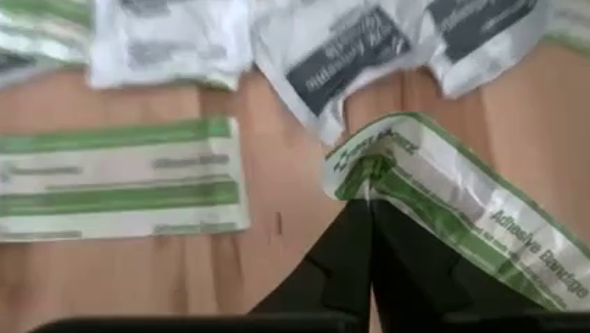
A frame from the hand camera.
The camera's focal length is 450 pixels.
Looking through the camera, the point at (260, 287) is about 0.136 metres away.
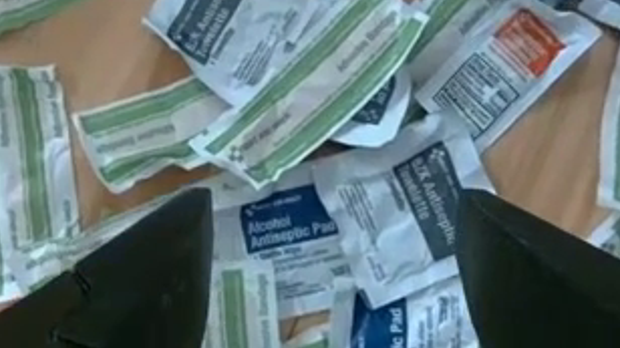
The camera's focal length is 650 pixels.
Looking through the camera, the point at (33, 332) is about 0.060 metres away.
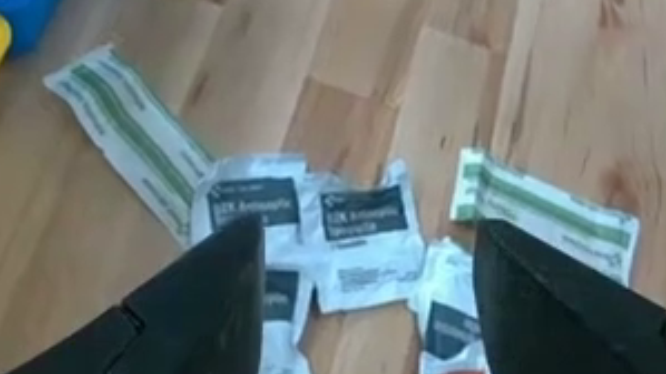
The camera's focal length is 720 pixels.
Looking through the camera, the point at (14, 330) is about 0.247 metres away.
